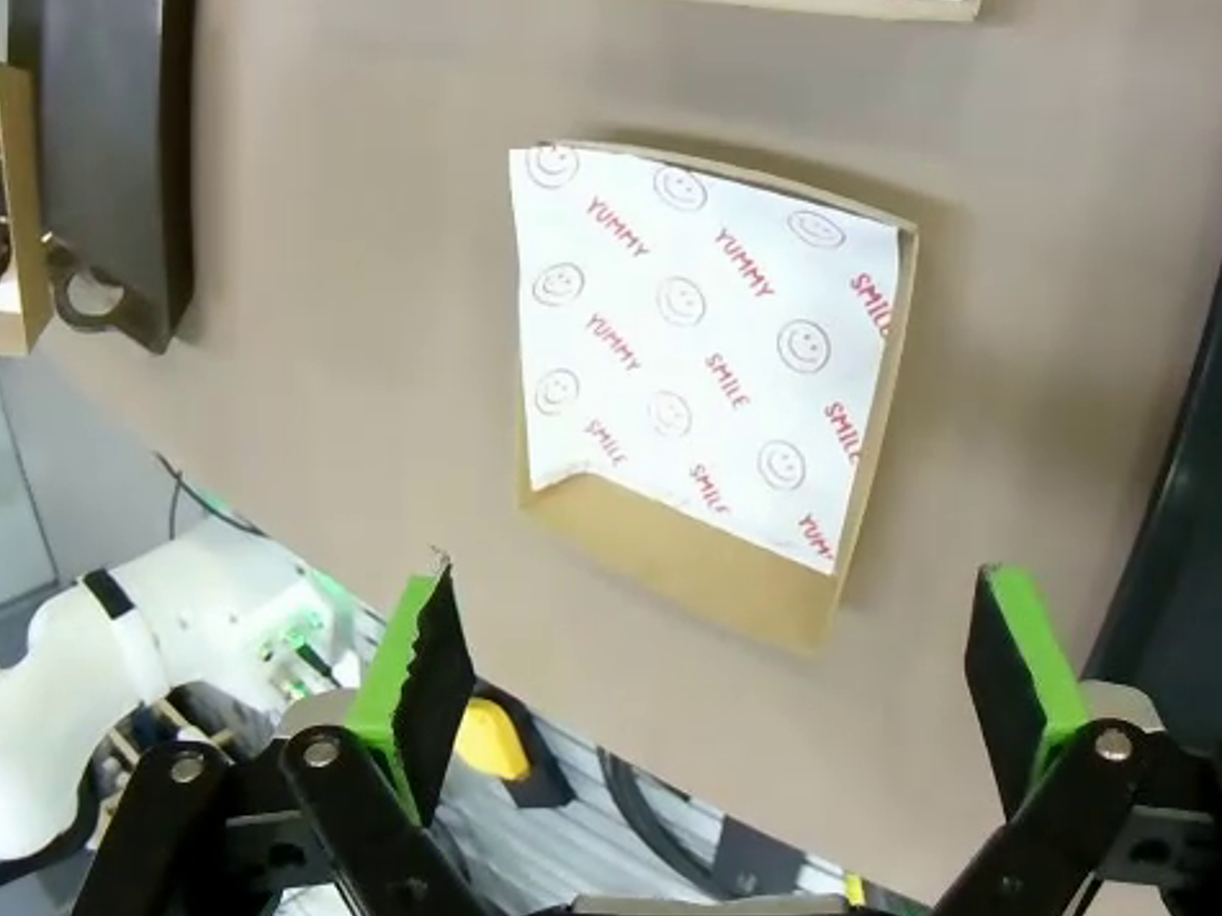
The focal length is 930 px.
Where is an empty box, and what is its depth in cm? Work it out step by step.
Location: (708, 376)
Edges: (517, 351), (883, 434)
Apparent span = √((883 − 517)² + (434 − 351)²) = 375 px
Real span ≈ 12.8 cm
Depth = focal length × real span / apparent span = 930 × 12.8 / 375 = 31.7 cm
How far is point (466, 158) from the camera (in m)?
0.356
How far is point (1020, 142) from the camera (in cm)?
24.9
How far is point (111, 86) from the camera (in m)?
0.494
